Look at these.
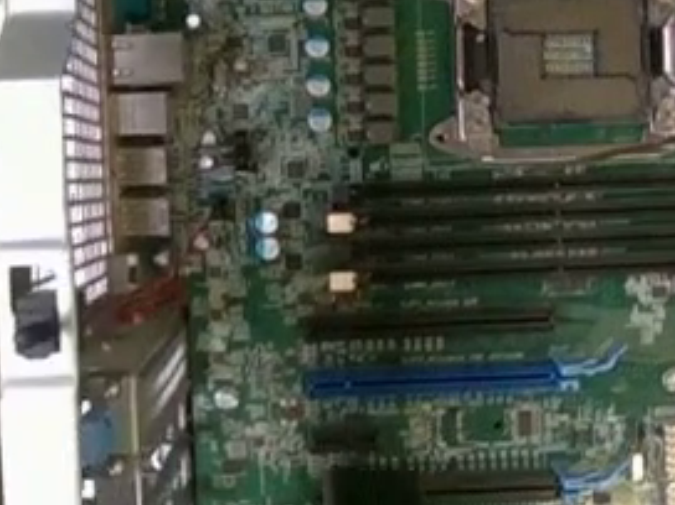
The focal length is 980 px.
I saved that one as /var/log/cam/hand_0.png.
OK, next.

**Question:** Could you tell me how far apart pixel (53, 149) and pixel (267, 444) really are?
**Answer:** 18.8 cm

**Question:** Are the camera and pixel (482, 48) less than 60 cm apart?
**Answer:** yes

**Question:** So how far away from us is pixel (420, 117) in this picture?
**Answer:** 35.5 cm

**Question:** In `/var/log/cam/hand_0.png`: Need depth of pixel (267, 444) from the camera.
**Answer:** 36.4 cm

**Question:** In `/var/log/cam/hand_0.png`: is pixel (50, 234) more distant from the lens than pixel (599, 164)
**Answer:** no

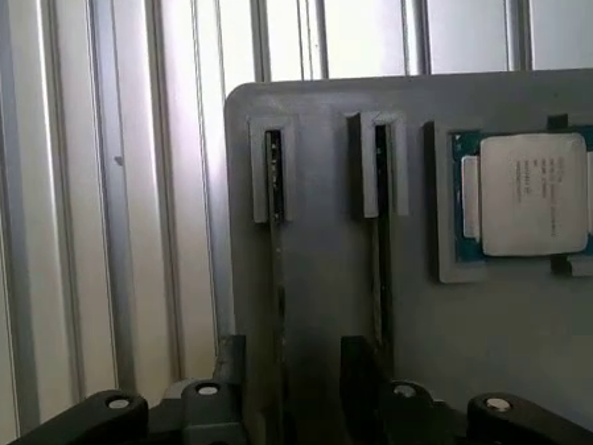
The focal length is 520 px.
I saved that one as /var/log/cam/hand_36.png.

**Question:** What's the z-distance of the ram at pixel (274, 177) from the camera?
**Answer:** 17.2 cm

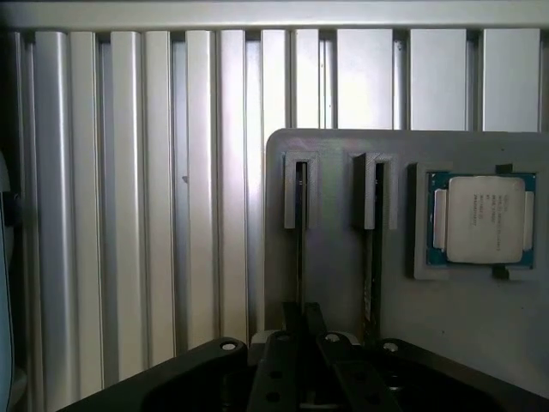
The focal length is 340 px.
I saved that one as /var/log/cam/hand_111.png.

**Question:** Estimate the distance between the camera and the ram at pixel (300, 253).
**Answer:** 17.0 cm

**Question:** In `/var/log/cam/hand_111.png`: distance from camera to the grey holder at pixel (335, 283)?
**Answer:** 17.4 cm

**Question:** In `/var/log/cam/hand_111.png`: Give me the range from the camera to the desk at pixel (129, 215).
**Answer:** 18.4 cm

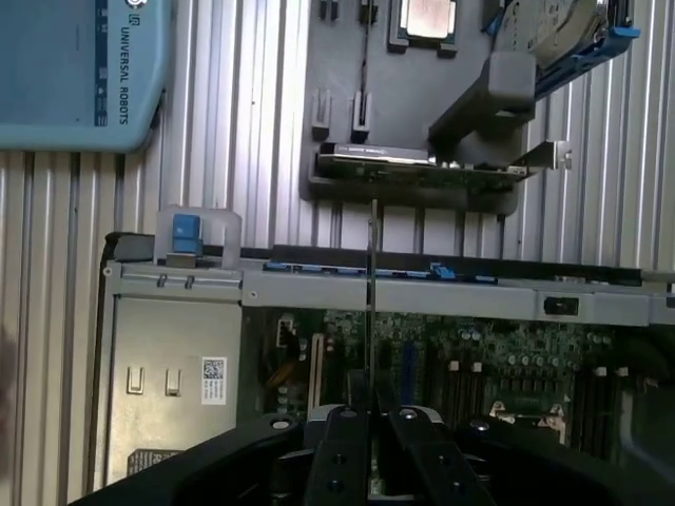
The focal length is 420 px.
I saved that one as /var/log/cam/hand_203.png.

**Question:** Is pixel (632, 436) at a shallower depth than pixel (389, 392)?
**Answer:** no

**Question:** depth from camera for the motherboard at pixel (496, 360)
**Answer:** 37.9 cm

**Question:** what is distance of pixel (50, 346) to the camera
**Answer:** 37.5 cm

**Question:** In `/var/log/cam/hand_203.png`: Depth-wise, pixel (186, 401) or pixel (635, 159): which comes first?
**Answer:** pixel (186, 401)

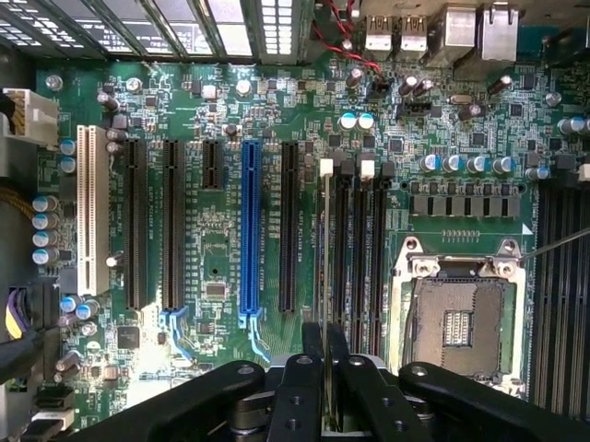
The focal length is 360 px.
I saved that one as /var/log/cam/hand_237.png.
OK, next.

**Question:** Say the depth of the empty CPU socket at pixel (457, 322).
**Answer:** 20.1 cm

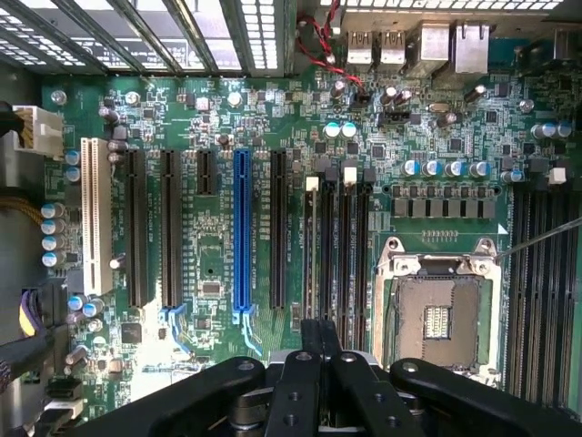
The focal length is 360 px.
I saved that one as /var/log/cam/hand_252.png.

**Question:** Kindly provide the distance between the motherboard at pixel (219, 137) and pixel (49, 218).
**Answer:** 10.7 cm

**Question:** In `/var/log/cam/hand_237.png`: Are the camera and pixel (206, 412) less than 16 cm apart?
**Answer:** yes

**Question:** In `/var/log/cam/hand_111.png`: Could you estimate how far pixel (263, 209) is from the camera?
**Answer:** 18.1 cm

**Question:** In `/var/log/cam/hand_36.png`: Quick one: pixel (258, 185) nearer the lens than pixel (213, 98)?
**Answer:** yes

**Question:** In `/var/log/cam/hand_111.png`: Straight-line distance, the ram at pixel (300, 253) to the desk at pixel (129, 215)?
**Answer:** 9.5 cm

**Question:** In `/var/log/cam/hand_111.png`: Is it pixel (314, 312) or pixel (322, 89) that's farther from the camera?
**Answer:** pixel (322, 89)

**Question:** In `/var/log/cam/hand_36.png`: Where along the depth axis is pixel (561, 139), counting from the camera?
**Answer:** 18.5 cm

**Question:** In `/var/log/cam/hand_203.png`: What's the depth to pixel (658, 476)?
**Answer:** 34.4 cm

